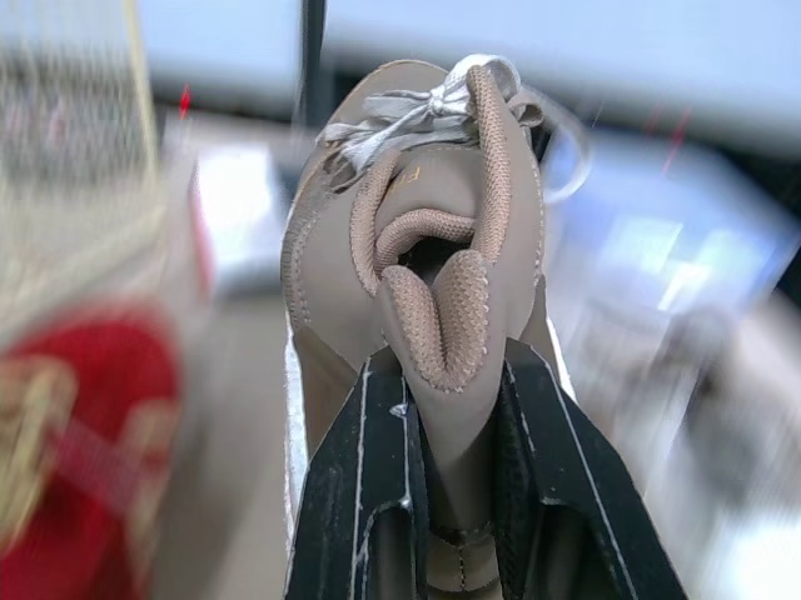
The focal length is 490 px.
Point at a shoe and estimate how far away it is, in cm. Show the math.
Pixel: (446, 150)
Edges: (286, 301), (549, 334)
Span in pixels = √((549 - 286)² + (334 - 301)²) = 265 px
Actual span ≈ 6.0 cm
Distance = focal length × actual span / span in pixels = 490 × 6.0 / 265 = 11.1 cm
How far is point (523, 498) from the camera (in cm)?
6.1
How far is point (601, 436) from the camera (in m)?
0.064
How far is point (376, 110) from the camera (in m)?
0.129
